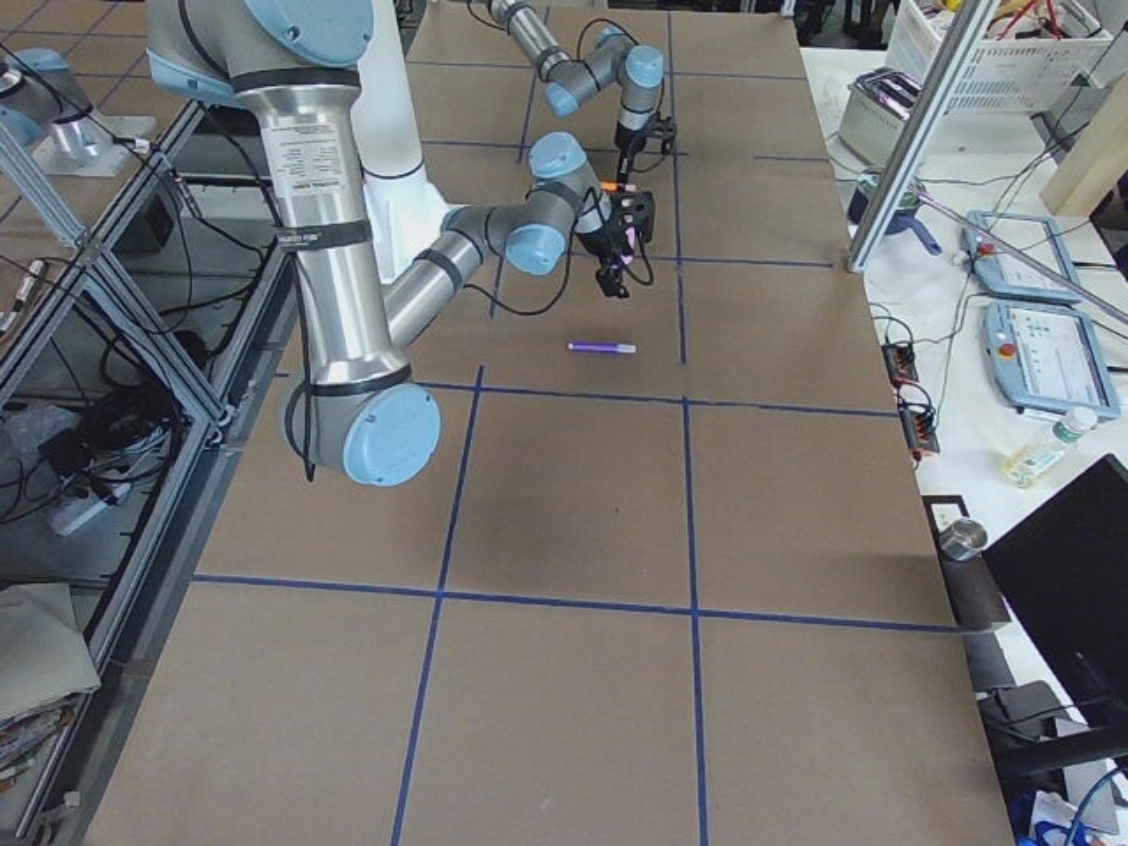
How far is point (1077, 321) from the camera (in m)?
1.469
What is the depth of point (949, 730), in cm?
91.2
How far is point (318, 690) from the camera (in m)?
0.942
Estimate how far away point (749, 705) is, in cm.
93.3
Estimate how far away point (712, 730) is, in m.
0.912
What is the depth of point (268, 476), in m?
1.143
